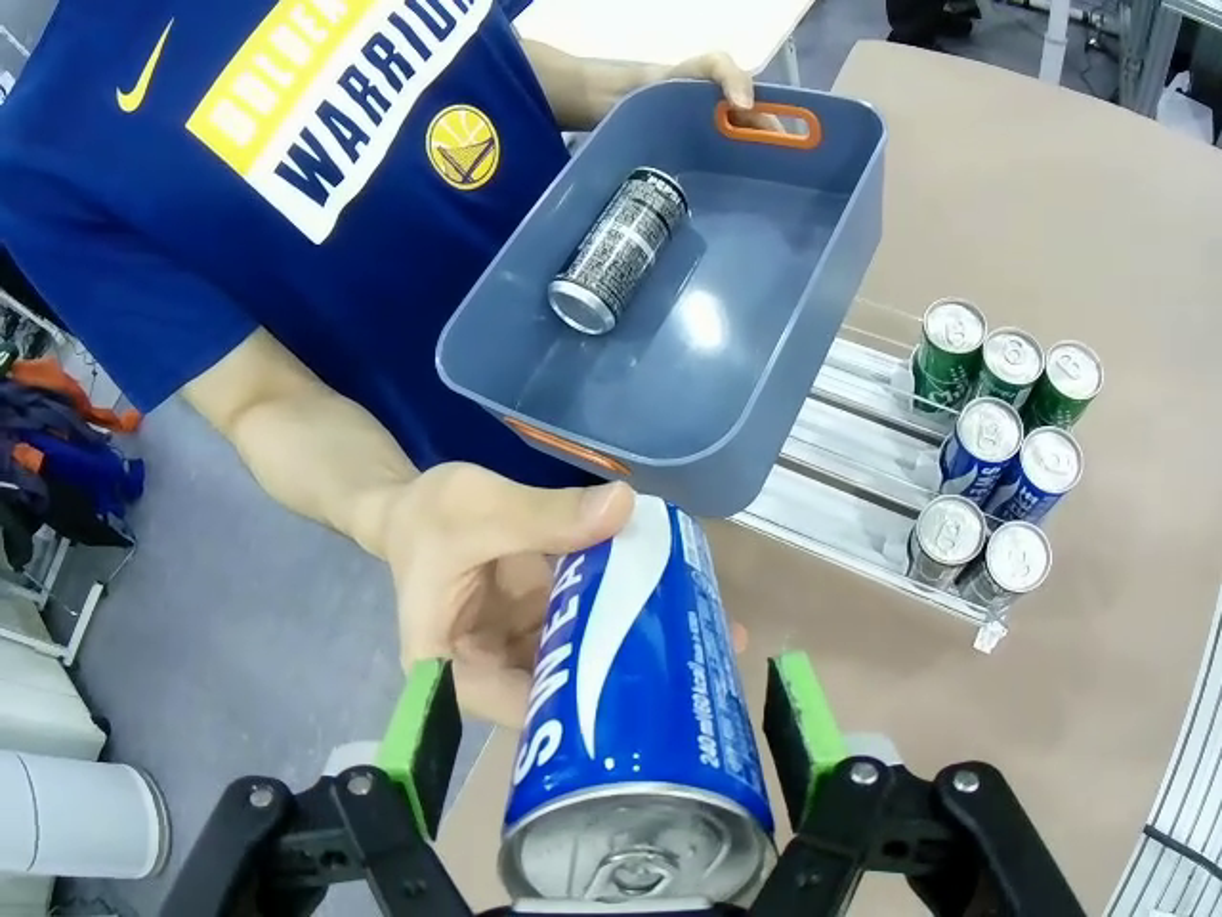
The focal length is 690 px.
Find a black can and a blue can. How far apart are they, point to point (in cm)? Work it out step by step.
Black can: at (617, 253), depth ≈ 43.6 cm
Blue can: at (982, 444), depth ≈ 44.7 cm
Offset in the image plane ≈ 29.0 cm
Depth offset = 44.7 - 43.6 = 1.1 cm
Total distance = sqrt(offset in the image plane^2 + depth offset^2) = sqrt(29.0^2 + 1.1^2) = 29.0 cm
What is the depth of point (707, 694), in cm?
13.2
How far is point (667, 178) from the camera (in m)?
0.449
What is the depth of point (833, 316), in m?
0.390
